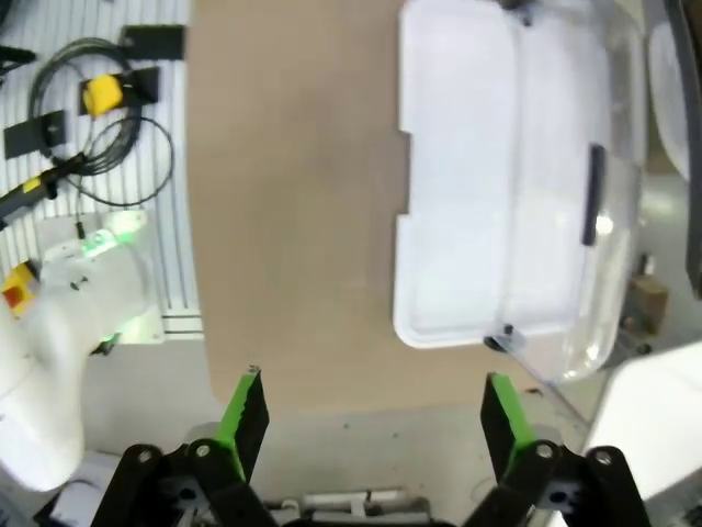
camera-to-point at [56, 33] distance: 46.4 cm.
the point at [122, 68] range from camera: 48.9 cm.
the point at [496, 19] camera depth: 41.4 cm.
the point at [689, 374] depth from viewpoint: 73.3 cm.
